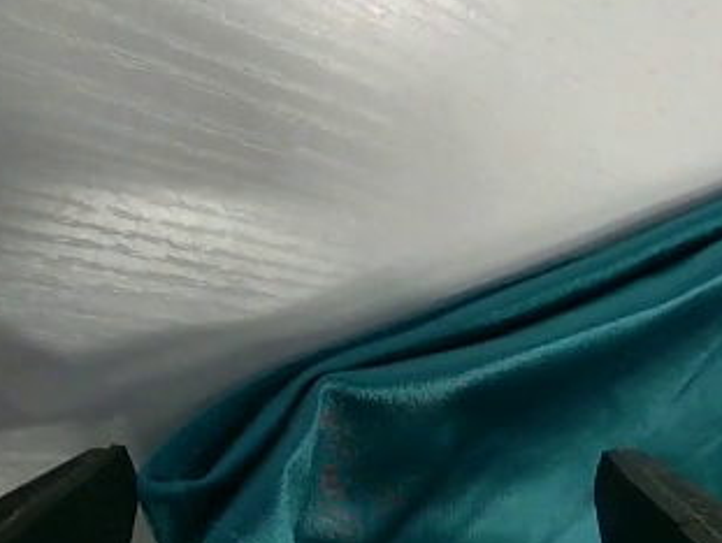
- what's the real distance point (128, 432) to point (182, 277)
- 32 millimeters.
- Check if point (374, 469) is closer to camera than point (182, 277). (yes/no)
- No.
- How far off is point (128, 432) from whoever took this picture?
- 164 millimeters.
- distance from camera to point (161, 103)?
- 140 millimeters.
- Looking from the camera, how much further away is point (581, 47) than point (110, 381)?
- 25 millimeters.
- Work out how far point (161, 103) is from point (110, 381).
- 49 millimeters.
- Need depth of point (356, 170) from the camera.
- 166 millimeters.
